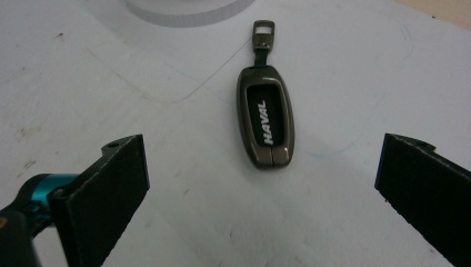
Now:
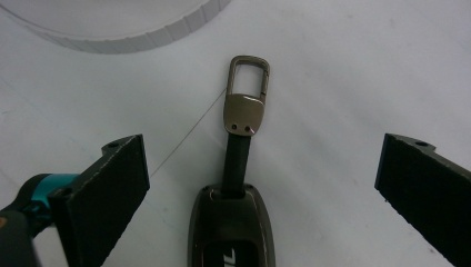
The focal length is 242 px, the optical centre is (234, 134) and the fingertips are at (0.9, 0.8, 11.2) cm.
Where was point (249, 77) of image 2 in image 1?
[264, 30]
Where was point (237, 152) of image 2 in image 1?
[261, 56]
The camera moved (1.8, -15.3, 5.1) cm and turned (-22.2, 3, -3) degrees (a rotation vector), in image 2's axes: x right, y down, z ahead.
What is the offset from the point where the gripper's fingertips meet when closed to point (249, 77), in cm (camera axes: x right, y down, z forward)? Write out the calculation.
Match in image 1: (264, 30)
Lens distortion: small
Without the rotation = (264, 30) rotated by (22.2, -3, 3) degrees = (268, -108)
Parallax in y = -108 − 77 = -185 px
Pixels from centre = -108 − 134 = -242 px
Depth = (focal length × move down − pixels from centre × move ahead) ÷ parallax = (242 × (-15.3) − (-242) × 5.1) ÷ (-185) = (-3702.6 − (-1234.2)) ÷ (-185) = -2468.4 ÷ (-185) = 13.3 cm
Right of the camera = (x − centre x) × depth ÷ focal length = (249 − 234) × 13.3 ÷ 242 = 0.8 cm
Down from the camera = (y − centre y) × depth ÷ focal length = (77 − 134) × 13.3 ÷ 242 = -3.1 cm
From the fingertips = (right, down, depth) − fingertips = (0.8, -3.1, 13.3) − (0.9, 0.8, 11.2) = (-0.1, -3.9, 2.1) cm
Between the fingers? no
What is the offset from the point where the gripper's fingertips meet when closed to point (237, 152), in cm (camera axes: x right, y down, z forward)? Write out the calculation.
Match in image 1: (261, 56)
Lens distortion: small
Without the rotation = (261, 56) rotated by (22.2, -3, 3) degrees = (261, -67)
Parallax in y = -67 − 152 = -219 px
Pixels from centre = -67 − 134 = -201 px
Depth = (focal length × move down − pixels from centre × move ahead) ÷ parallax = (242 × (-15.3) − (-201) × 5.1) ÷ (-219) = (-3702.6 − (-1025.1)) ÷ (-219) = -2677.5 ÷ (-219) = 12.2 cm
Right of the camera = (x − centre x) × depth ÷ focal length = (237 − 234) × 12.2 ÷ 242 = 0.2 cm
Down from the camera = (y − centre y) × depth ÷ focal length = (152 − 134) × 12.2 ÷ 242 = 0.9 cm
From the fingertips = (right, down, depth) − fingertips = (0.2, 0.9, 12.2) − (0.9, 0.8, 11.2) = (-0.7, 0.1, 1.0) cm
Between the fingers? maybe
